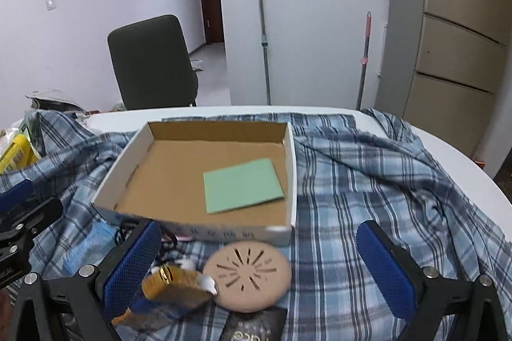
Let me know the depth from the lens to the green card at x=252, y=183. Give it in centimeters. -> About 29.9 cm
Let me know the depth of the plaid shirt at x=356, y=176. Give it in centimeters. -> About 31.1 cm
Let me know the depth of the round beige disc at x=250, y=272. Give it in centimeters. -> About 19.3 cm
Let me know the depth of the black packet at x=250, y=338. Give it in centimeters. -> About 14.6 cm
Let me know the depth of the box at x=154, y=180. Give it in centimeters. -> About 31.8 cm
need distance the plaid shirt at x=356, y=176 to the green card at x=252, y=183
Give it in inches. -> About 5.8 in
